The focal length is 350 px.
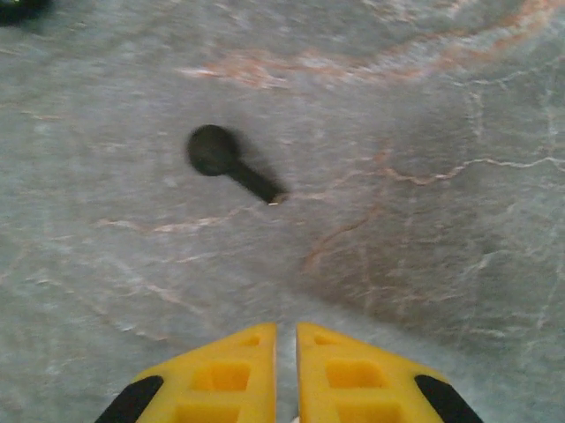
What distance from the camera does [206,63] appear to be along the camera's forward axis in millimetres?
108

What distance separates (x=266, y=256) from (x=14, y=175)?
0.395 feet

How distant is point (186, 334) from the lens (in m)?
0.128

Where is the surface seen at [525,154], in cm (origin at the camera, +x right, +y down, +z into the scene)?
(5.8, -1.3, 8.3)

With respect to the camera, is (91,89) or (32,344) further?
(32,344)

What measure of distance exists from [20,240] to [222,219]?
105mm

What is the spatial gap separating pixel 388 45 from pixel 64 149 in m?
0.124

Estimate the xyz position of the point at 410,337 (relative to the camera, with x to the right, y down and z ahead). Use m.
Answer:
(0.036, 0.037, 0.099)

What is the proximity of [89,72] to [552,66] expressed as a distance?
0.142 meters

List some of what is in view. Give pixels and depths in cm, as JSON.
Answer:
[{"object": "black earbud", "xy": [231, 162], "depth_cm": 10.2}, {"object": "table", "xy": [424, 106], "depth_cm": 8.9}]

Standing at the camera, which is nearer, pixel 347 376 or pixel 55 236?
pixel 347 376

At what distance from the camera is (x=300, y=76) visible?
0.099 m

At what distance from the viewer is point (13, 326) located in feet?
0.539

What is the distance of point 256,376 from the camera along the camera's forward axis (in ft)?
0.209

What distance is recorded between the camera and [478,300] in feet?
0.300

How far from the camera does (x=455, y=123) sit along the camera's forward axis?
0.286 ft

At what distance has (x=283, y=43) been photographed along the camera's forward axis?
0.325 feet
